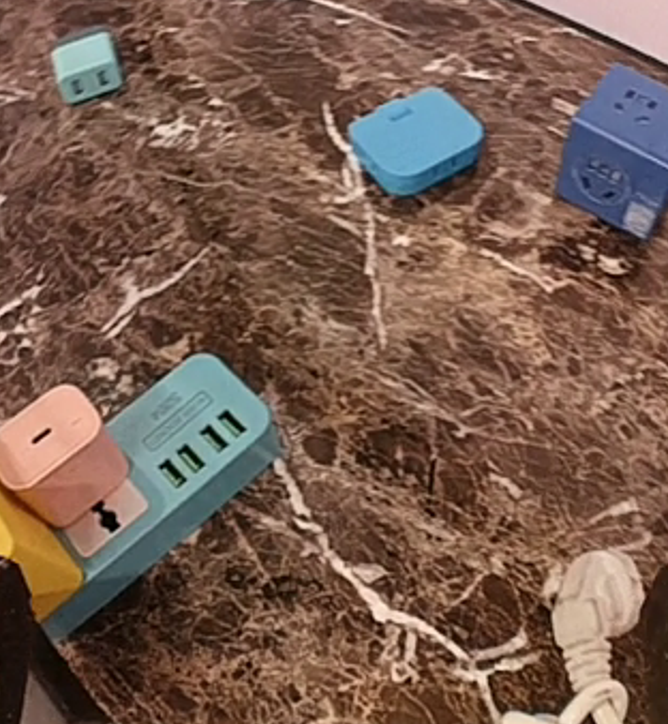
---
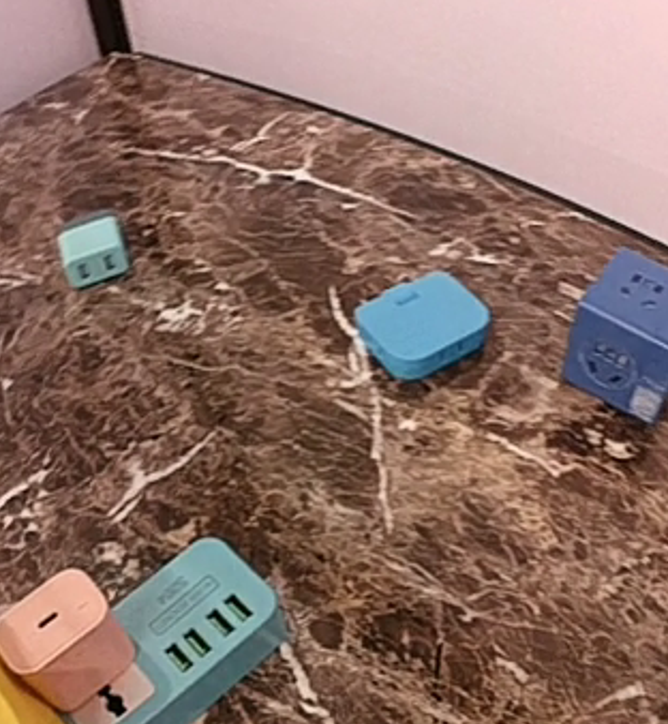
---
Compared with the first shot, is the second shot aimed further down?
no

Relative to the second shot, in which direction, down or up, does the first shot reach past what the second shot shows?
down

